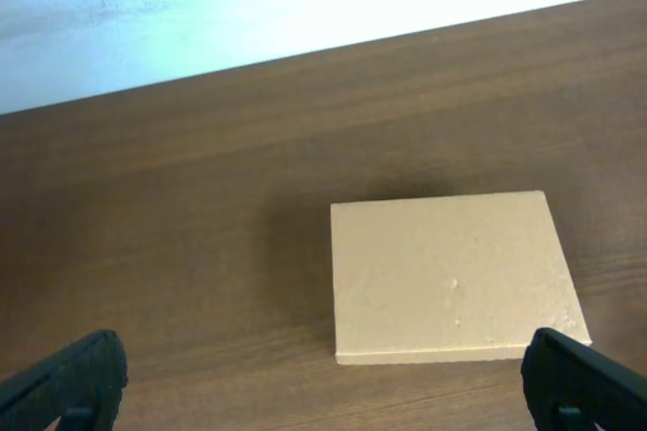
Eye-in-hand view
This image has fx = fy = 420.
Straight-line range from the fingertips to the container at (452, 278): 10.8 in.
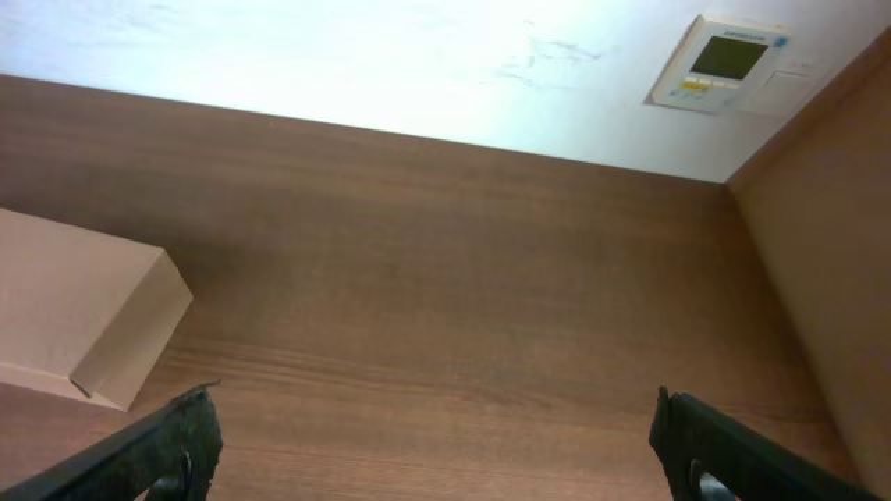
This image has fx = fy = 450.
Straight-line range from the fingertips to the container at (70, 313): 16.7 in.
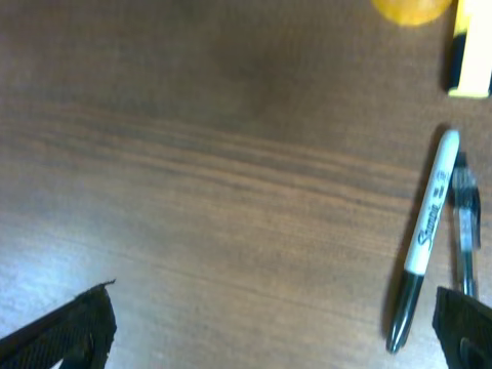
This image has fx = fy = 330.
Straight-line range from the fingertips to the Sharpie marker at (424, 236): 5.1 in.
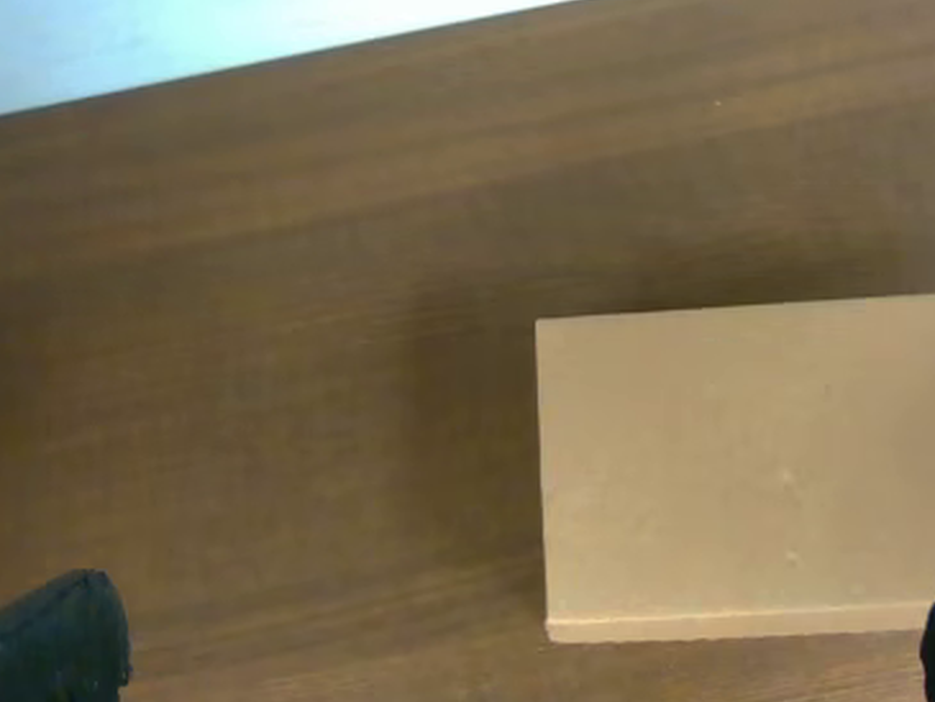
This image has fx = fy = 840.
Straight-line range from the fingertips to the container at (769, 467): 10.8 in.
